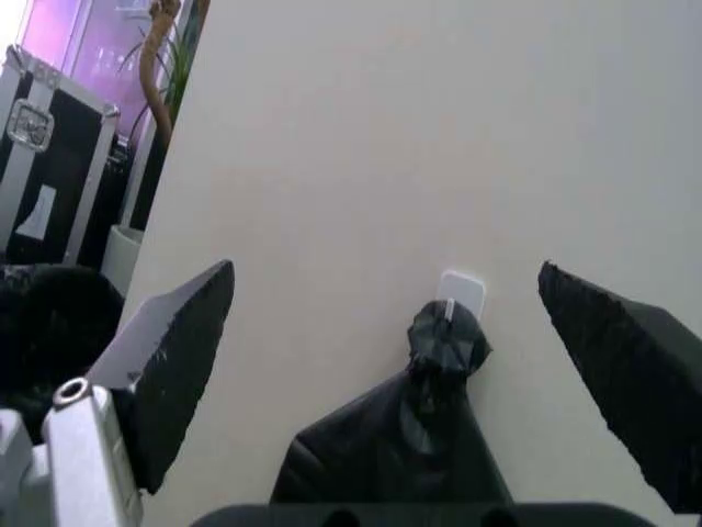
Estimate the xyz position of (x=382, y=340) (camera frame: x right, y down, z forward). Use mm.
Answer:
(44, 68, 430)

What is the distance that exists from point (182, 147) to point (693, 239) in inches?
28.91

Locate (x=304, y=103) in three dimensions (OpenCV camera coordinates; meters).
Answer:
(-0.064, -0.188, 0.551)

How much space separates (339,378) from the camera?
0.447 meters

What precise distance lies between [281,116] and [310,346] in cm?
28.1

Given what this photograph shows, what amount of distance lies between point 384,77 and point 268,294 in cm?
28.2

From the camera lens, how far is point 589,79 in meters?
0.368

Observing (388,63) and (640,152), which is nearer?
(640,152)

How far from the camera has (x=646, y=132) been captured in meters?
0.338

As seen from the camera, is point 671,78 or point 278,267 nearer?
point 671,78

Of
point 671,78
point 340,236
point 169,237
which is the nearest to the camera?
point 671,78

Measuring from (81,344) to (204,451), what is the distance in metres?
0.355

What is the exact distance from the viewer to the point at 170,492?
0.544 meters

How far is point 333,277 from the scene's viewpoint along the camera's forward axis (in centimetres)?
47.6

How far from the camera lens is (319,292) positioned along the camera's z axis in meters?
0.482

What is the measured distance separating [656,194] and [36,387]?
0.910m

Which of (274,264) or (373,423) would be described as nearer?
(373,423)

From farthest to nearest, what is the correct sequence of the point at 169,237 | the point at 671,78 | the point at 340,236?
the point at 169,237, the point at 340,236, the point at 671,78

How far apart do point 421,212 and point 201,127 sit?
44.9cm

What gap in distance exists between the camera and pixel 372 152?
18.90 inches

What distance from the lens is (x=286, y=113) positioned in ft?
1.853

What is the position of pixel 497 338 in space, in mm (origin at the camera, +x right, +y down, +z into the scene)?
(159, 57, 371)

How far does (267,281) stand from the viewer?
0.526 m
